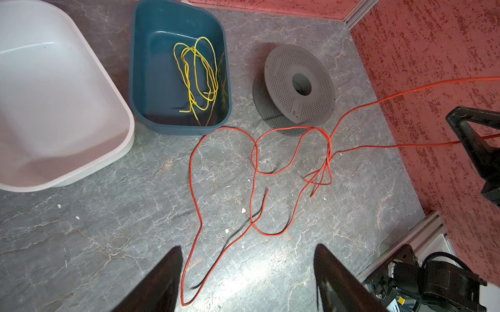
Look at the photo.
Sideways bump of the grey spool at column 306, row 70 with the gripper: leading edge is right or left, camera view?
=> Right
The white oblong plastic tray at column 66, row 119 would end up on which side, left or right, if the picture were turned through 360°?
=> Left
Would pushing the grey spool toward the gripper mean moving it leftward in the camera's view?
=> Yes
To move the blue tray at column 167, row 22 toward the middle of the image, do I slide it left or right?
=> Right
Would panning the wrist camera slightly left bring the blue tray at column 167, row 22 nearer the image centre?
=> Yes
